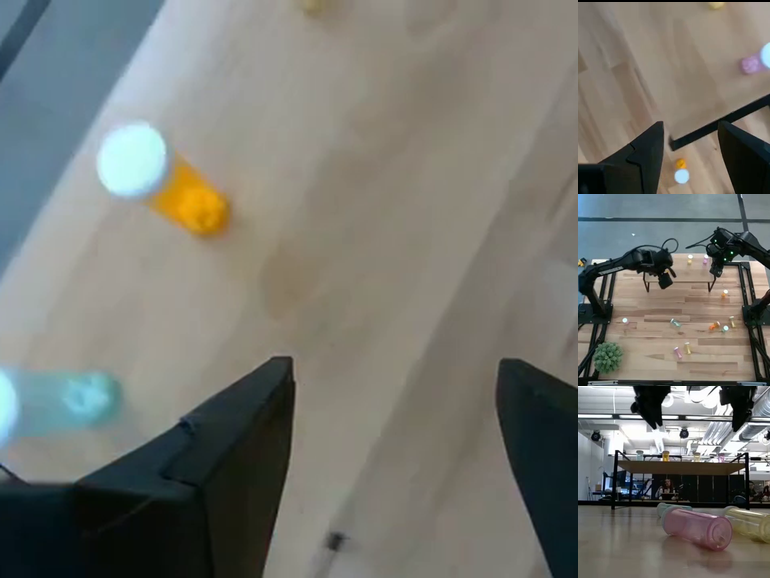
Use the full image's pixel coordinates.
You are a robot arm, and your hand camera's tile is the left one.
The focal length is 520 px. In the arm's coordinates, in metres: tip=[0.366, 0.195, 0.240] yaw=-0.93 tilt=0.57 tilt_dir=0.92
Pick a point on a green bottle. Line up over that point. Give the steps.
Green bottle: at (19, 400)
Going straight down, the gripper lands at: (439, 394)
Offset right in the picture: about -0.132 m
Offset up in the picture: about -0.004 m
Picture right, in the arm's axes = (cos(yaw), sin(yaw)) = (cos(-0.93), sin(-0.93)) = (0.598, -0.802)
Picture up, in the arm's axes = (-sin(yaw), cos(yaw)) = (0.802, 0.598)
Move = offset right * picture right + offset up * picture up = -0.132 * (0.598, -0.802) + (-0.004) * (0.802, 0.598) = (-0.082, 0.103) m
New position = tip + move = (0.366, 0.195) + (-0.082, 0.103) = (0.284, 0.298) m
Length of the move = sqrt((-0.082)^2 + 0.103^2) = 0.132 m
Lined up to begin with (within 0.02 m)? 0.132 >= 0.02, so no
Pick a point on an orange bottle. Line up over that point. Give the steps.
Orange bottle: at (164, 182)
Going straight down, the gripper lands at: (439, 394)
Offset right in the picture: about -0.087 m
Offset up in the picture: about 0.071 m
Picture right, in the arm's axes = (cos(yaw), sin(yaw)) = (cos(-0.93), sin(-0.93)) = (0.598, -0.802)
Picture up, in the arm's axes = (-sin(yaw), cos(yaw)) = (0.802, 0.598)
Move = offset right * picture right + offset up * picture up = -0.087 * (0.598, -0.802) + 0.071 * (0.802, 0.598) = (0.005, 0.112) m
New position = tip + move = (0.366, 0.195) + (0.005, 0.112) = (0.371, 0.307) m
Length of the move = sqrt(0.005^2 + 0.112^2) = 0.112 m
Lined up to begin with (within 0.02 m)? 0.112 >= 0.02, so no
